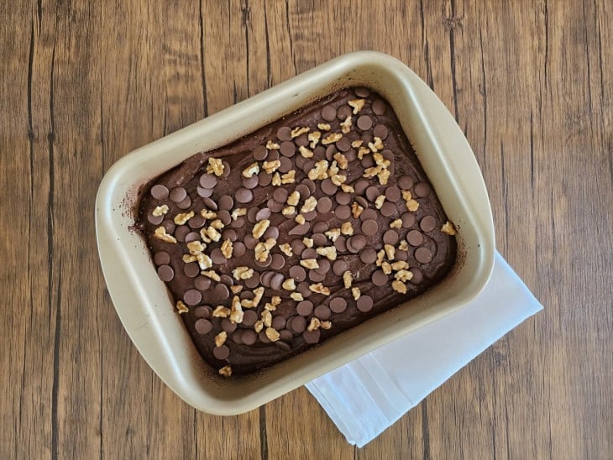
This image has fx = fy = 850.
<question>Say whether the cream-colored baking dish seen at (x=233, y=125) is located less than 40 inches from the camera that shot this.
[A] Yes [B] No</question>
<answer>A</answer>
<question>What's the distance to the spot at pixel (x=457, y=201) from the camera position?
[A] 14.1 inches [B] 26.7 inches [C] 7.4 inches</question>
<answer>B</answer>
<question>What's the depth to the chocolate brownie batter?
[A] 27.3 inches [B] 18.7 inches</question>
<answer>A</answer>
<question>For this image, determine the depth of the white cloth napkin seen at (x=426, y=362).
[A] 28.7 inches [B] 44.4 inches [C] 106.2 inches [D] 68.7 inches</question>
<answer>A</answer>
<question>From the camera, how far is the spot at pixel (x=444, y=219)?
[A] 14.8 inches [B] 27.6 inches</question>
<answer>B</answer>
